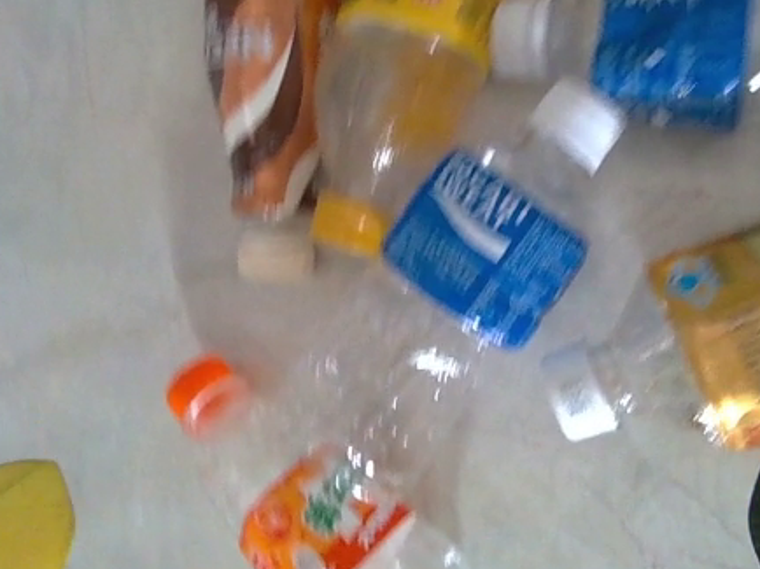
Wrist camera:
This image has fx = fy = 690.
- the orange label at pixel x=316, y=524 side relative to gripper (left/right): Left
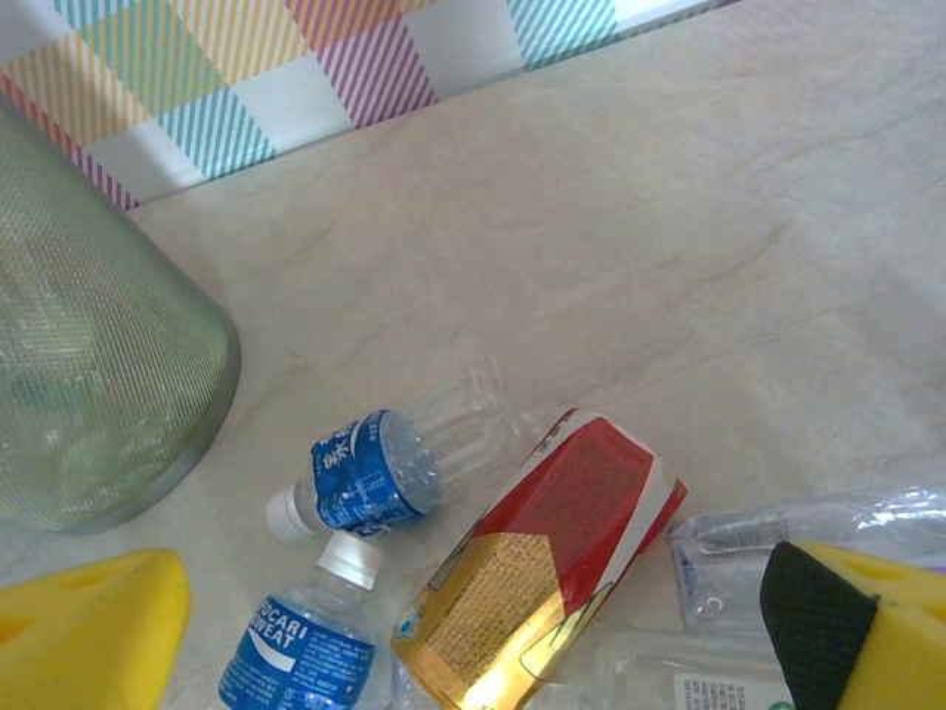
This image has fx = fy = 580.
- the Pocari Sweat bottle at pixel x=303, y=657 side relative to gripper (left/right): Left
